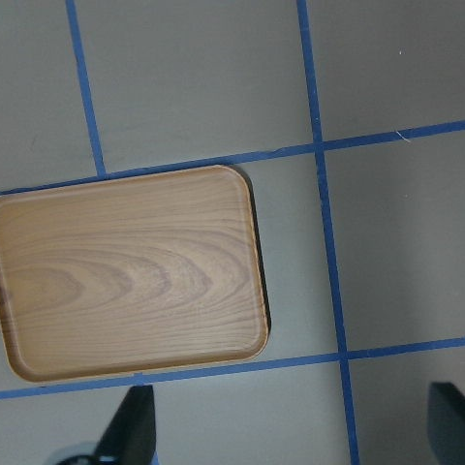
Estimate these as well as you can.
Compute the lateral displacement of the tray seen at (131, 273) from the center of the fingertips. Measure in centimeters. Left: 15.6 cm.
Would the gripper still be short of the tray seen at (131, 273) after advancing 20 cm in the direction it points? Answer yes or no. Yes.
